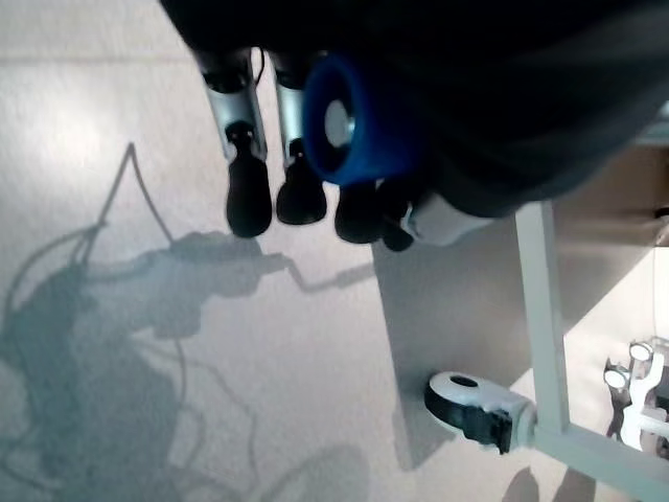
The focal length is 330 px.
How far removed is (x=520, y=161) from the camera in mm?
64

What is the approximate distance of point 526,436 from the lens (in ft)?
1.427

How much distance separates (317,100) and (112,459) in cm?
40.8

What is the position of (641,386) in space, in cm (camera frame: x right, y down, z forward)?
(100.5, 39.2, 109.6)

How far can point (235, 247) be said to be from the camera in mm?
400

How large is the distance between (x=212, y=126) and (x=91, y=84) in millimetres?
116

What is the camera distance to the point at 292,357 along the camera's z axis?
44.2 centimetres

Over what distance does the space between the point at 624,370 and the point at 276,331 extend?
125.4 centimetres

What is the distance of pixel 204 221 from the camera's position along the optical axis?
1.245 ft

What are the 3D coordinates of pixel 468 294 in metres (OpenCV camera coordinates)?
(0.251, 0.048, 0.648)

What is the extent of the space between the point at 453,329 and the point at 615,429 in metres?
0.982

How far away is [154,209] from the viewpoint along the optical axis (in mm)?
352

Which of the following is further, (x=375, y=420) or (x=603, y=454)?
(x=375, y=420)

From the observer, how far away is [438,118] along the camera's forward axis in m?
0.066

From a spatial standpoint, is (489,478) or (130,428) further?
(489,478)

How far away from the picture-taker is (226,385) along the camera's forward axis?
0.393m

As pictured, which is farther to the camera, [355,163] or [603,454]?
[603,454]

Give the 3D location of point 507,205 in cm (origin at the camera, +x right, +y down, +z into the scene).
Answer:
(3.9, -1.5, 7.8)

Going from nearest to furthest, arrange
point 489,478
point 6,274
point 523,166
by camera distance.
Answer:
point 523,166 < point 6,274 < point 489,478

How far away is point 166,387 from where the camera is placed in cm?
35.8

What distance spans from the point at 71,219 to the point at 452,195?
0.368 m

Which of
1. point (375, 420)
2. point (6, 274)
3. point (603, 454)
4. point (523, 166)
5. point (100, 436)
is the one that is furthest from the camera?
point (375, 420)

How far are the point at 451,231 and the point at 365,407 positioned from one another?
470mm
